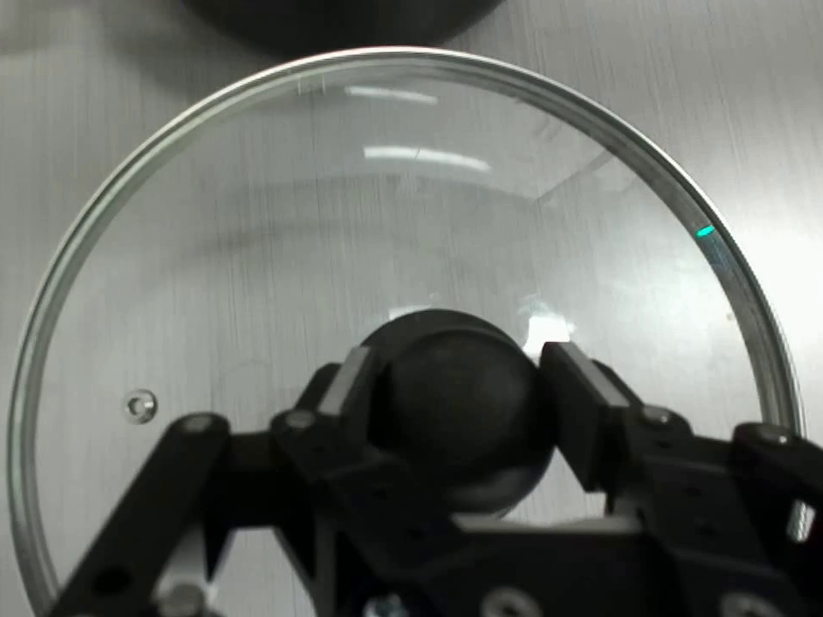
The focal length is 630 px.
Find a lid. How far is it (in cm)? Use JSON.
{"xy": [561, 212], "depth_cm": 34.6}
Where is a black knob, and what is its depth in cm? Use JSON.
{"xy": [461, 418], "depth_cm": 15.1}
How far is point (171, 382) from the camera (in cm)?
33.8
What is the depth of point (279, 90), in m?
0.228
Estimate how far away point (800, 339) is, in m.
0.324
